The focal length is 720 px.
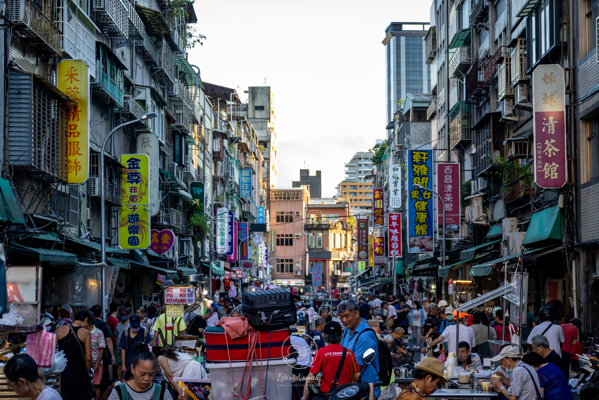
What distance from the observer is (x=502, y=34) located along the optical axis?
28.3 metres

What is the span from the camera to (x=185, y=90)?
43.9 metres

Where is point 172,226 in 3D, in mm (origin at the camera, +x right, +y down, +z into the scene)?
(-6267, 1295, 35312)

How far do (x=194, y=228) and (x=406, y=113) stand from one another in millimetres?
27746

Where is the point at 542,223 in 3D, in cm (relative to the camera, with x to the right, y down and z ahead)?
(693, 67, 2047)

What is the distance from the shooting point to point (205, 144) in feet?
170

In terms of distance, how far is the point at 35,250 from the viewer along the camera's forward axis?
51.3 feet

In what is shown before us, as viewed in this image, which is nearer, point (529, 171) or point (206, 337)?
point (206, 337)

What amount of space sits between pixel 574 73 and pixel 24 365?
1677 centimetres

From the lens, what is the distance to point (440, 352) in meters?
13.8

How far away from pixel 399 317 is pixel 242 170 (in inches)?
1971

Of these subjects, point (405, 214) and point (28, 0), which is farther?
point (405, 214)

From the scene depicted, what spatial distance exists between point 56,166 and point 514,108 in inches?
613

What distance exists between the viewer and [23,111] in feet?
56.8

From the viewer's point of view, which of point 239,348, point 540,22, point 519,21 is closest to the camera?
point 239,348

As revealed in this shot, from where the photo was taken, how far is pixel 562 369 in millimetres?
12320

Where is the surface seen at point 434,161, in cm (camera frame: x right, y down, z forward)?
(745, -213, 3969)

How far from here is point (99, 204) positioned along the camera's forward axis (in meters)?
26.1

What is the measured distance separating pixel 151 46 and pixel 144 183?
966cm

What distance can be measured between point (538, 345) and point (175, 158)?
106 ft

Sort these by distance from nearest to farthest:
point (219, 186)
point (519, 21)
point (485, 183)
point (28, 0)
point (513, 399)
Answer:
1. point (513, 399)
2. point (28, 0)
3. point (519, 21)
4. point (485, 183)
5. point (219, 186)

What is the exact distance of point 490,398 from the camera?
9211mm

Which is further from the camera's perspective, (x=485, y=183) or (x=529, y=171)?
(x=485, y=183)
